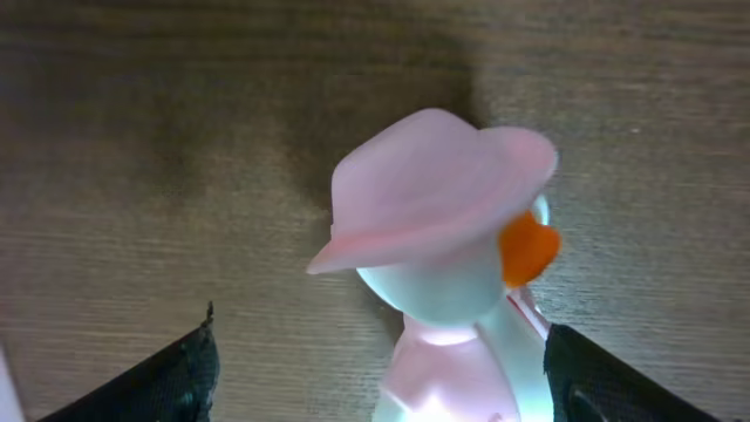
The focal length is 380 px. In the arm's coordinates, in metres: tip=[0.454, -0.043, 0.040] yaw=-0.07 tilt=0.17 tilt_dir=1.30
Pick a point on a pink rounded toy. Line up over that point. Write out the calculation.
Pink rounded toy: at (438, 185)
Spot straight below the gripper: (367, 273)
Gap right in the picture ≈ 0.016 m
Gap up in the picture ≈ 0.040 m
Picture right, in the arm's axes = (cos(yaw), sin(yaw)) = (cos(-0.07), sin(-0.07)) = (0.998, -0.070)
Picture up, in the arm's axes = (-sin(yaw), cos(yaw)) = (0.070, 0.998)
Move = gap right × picture right + gap up × picture up = 0.016 × (0.998, -0.070) + 0.040 × (0.070, 0.998) = (0.019, 0.039) m
Goal = tip + move = (0.454, -0.043) + (0.019, 0.039) = (0.473, -0.004) m
Length of the move = √(0.019² + 0.039²) = 0.043 m
Lined up already (within 0.02 m)? 0.043 ≥ 0.02, so no
